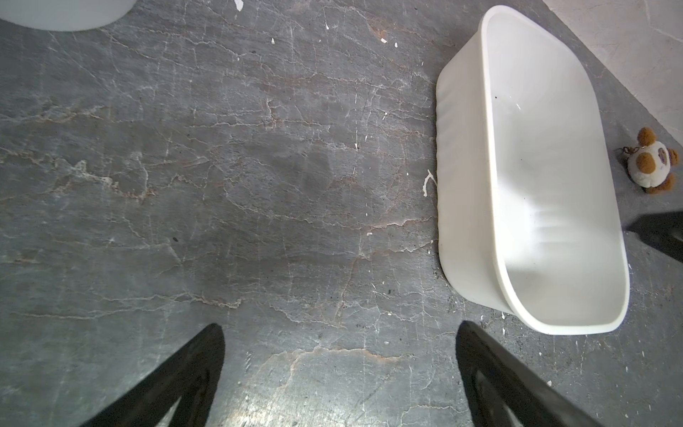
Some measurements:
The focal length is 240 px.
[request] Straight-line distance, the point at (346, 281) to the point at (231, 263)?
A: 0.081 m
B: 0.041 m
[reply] A: 0.081 m
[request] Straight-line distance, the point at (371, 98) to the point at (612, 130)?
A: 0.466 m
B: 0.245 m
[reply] A: 0.466 m
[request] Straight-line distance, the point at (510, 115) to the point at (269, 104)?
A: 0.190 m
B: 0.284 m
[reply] B: 0.284 m
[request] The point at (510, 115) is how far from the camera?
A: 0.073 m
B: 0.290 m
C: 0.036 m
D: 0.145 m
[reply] B: 0.290 m
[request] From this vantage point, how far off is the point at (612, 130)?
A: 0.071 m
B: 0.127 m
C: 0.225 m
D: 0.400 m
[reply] D: 0.400 m
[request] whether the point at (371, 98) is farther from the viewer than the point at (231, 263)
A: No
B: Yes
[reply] B: Yes
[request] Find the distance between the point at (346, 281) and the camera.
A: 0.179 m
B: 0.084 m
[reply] A: 0.179 m
